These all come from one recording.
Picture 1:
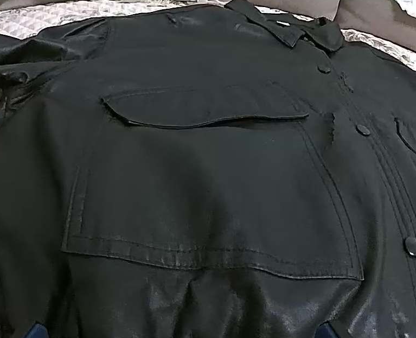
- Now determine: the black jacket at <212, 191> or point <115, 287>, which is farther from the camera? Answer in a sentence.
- Between the black jacket at <212, 191> and point <115, 287>, the more distant from the lens is the black jacket at <212, 191>.
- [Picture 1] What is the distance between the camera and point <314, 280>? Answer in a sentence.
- Point <314, 280> has a depth from the camera of 0.163 meters.
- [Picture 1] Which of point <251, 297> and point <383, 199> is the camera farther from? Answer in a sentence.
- Seen from the camera, of point <251, 297> and point <383, 199> the further one is point <383, 199>.
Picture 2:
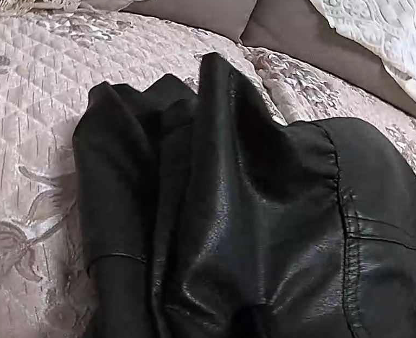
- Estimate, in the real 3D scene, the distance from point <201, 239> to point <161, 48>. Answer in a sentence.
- The real-world distance between point <201, 239> and point <161, 48> is approximately 0.303 meters.
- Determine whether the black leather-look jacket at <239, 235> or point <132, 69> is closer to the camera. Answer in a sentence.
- Measured from the camera, the closer of the black leather-look jacket at <239, 235> and point <132, 69> is the black leather-look jacket at <239, 235>.
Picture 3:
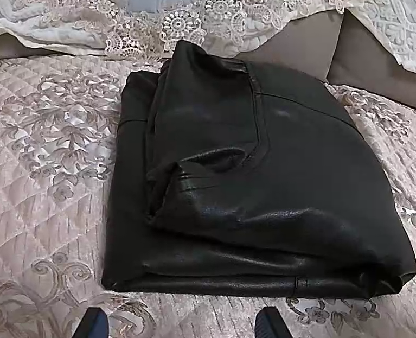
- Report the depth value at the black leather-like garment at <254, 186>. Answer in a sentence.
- The scene depth at the black leather-like garment at <254, 186> is 0.188 meters.
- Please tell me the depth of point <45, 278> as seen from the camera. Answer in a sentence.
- Looking through the camera, point <45, 278> is about 0.183 meters away.
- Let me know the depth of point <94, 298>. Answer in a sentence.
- The camera is separated from point <94, 298> by 0.180 meters.
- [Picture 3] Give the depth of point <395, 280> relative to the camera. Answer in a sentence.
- The estimated depth of point <395, 280> from the camera is 0.206 meters.
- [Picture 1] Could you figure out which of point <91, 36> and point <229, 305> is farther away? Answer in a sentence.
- From the camera's viewpoint, the farther of point <91, 36> and point <229, 305> is point <91, 36>.
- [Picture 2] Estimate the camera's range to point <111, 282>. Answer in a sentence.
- The distance between the lens and point <111, 282> is 0.108 meters.
